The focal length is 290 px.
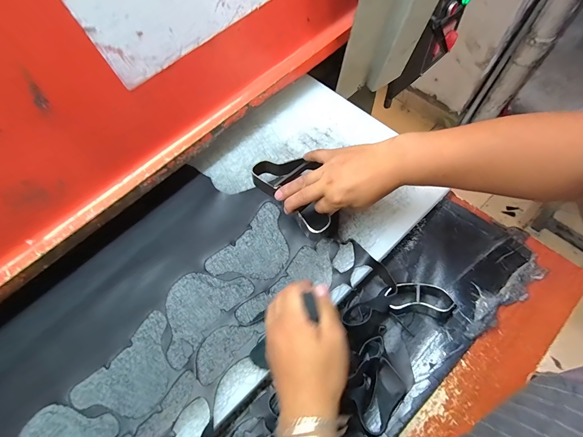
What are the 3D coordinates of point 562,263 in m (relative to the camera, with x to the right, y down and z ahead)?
(0.373, 0.061, 0.395)

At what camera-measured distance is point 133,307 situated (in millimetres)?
411

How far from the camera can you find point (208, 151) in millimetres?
514

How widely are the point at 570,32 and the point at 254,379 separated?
1.784 metres

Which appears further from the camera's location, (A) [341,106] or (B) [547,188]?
(A) [341,106]

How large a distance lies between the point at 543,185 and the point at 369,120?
0.954ft

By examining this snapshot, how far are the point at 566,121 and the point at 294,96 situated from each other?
0.406m

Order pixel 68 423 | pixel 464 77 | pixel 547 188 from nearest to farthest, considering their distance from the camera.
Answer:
pixel 547 188 < pixel 68 423 < pixel 464 77

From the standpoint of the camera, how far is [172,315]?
0.400 meters

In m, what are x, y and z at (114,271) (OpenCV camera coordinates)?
(-0.255, 0.075, 0.427)

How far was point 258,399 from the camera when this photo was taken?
37.5 cm

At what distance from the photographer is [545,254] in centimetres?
40.2

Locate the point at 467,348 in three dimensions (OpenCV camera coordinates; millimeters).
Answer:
(218, 161, 359)

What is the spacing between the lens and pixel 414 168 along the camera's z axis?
31.9cm

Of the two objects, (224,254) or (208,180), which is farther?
(208,180)

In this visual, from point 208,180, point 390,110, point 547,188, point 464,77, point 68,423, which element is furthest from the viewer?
point 390,110

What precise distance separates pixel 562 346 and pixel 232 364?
150.3 centimetres

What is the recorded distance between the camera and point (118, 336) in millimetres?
397

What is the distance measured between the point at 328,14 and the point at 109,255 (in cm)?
52.1

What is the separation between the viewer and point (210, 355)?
37.5cm

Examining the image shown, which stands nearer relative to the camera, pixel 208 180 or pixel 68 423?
pixel 68 423

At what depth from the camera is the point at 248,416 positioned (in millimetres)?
368

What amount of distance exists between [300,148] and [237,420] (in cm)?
40.4
